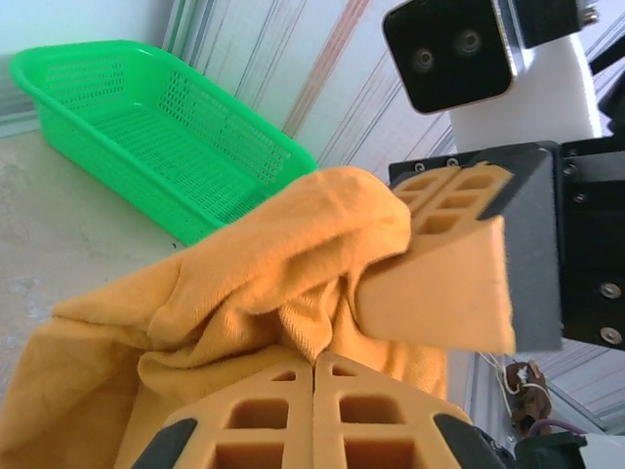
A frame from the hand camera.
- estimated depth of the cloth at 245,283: 0.087 m.
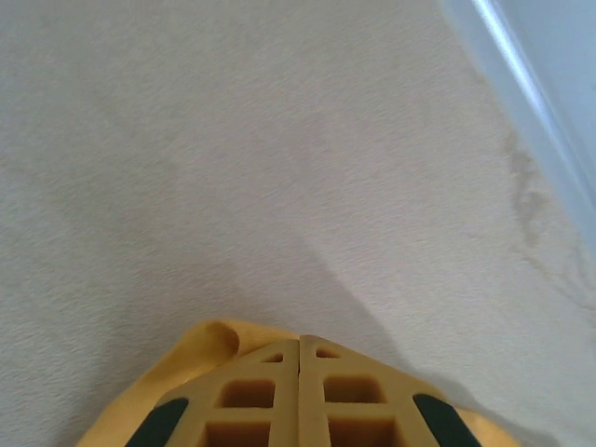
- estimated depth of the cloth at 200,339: 0.104 m.
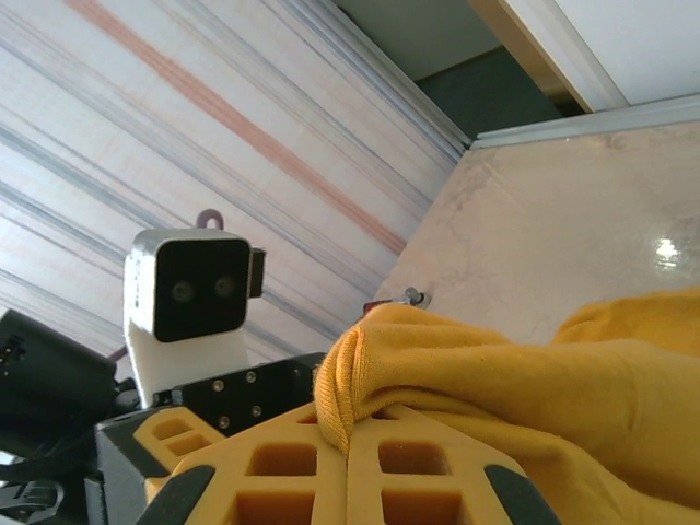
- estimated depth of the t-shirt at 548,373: 0.097 m.
